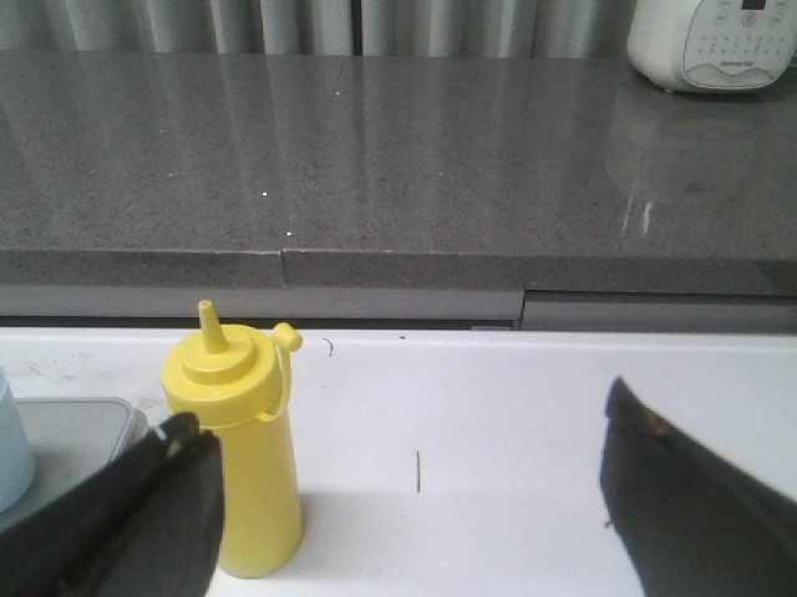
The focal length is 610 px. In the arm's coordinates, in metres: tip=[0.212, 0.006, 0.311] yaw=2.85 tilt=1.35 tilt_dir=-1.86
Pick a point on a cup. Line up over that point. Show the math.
Cup: at (18, 467)
Spot straight below the gripper: below the picture
Offset right in the picture: about -0.246 m
Offset up in the picture: about 0.178 m
Picture right, in the arm's axes = (cos(yaw), sin(yaw)) = (cos(2.85), sin(2.85)) = (-0.958, 0.287)
Picture up, in the arm's axes = (-sin(yaw), cos(yaw)) = (-0.287, -0.958)
Move = offset right * picture right + offset up * picture up = -0.246 * (-0.958, 0.287) + 0.178 * (-0.287, -0.958) = (0.185, -0.241) m
New position = tip + move = (0.212, 0.006) + (0.185, -0.241) = (0.397, -0.235) m
Distance to move = sqrt(0.185^2 + (-0.241)^2) = 0.304 m
Already lined up (within 0.02 m)? 0.304 >= 0.02, so no
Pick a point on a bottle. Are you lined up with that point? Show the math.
Bottle: at (228, 373)
Spot straight below the gripper: below the picture
Offset right in the picture: about -0.092 m
Offset up in the picture: about 0.153 m
Picture right, in the arm's axes = (cos(yaw), sin(yaw)) = (cos(2.85), sin(2.85)) = (-0.958, 0.287)
Picture up, in the arm's axes = (-sin(yaw), cos(yaw)) = (-0.287, -0.958)
Move = offset right * picture right + offset up * picture up = -0.092 * (-0.958, 0.287) + 0.153 * (-0.287, -0.958) = (0.044, -0.173) m
New position = tip + move = (0.212, 0.006) + (0.044, -0.173) = (0.256, -0.167) m
Distance to move = sqrt(0.044^2 + (-0.173)^2) = 0.179 m
Lined up (within 0.02 m)? 0.179 >= 0.02, so no
